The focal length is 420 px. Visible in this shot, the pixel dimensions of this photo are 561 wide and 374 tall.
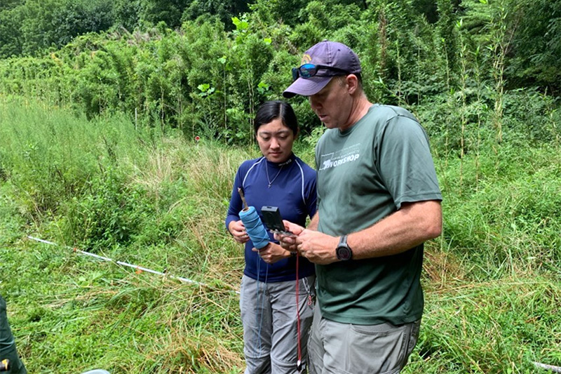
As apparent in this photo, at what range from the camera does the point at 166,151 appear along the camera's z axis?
636 centimetres

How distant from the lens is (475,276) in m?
3.34

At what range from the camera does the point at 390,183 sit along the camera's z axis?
1.34 metres

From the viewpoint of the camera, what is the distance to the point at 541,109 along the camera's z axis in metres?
6.07

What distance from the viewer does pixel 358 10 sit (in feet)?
36.8

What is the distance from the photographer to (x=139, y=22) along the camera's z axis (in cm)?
2478

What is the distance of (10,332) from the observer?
2.04m

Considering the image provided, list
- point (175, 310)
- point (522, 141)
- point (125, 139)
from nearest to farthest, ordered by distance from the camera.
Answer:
1. point (175, 310)
2. point (522, 141)
3. point (125, 139)

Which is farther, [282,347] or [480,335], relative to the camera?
[480,335]

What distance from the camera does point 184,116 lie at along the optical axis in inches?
284

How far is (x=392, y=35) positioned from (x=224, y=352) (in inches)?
252

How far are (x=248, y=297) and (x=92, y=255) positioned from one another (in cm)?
279

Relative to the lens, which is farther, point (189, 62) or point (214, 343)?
point (189, 62)

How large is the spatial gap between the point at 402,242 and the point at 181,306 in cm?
250

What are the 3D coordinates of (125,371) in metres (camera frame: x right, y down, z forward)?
(-1.03, 1.23, 2.78)

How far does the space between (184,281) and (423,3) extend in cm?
1199

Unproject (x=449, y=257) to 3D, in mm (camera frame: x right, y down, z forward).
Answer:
(1435, 603, 3543)

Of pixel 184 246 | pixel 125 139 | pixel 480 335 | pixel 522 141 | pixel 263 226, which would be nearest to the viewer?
pixel 263 226

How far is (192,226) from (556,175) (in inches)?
148

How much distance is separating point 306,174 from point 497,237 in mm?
2262

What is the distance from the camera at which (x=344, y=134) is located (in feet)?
5.17

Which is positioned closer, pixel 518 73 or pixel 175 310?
pixel 175 310

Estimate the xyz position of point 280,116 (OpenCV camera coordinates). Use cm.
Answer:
(0, -36, 213)
